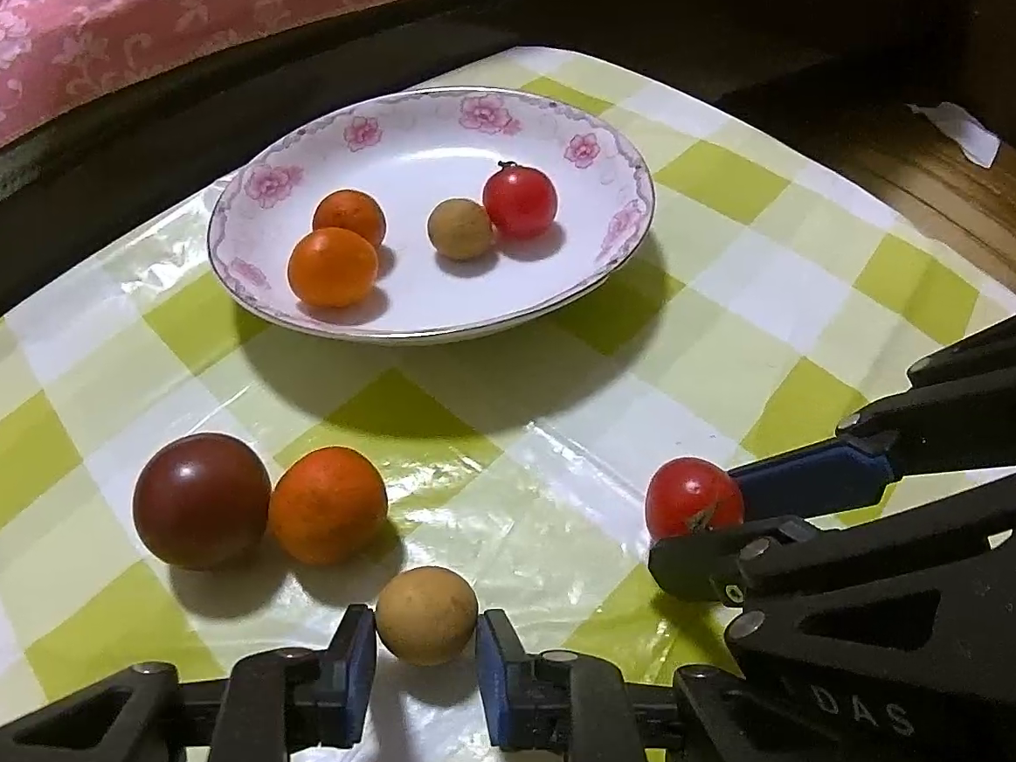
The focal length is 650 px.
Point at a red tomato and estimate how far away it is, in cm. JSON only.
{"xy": [520, 197], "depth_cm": 23.7}
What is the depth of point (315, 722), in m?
0.101
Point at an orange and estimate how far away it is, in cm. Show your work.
Pixel: (331, 497)
Opposite edges: (284, 550), (370, 463)
Size in the image = sqrt((370 - 284)**2 + (550 - 463)**2) = 122 px
Actual size ~ 3.4 cm
Distance = focal length * actual size / size in the image = 650 * 3.4 / 122 = 18.1 cm
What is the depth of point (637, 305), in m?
0.235
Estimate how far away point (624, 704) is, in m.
0.085
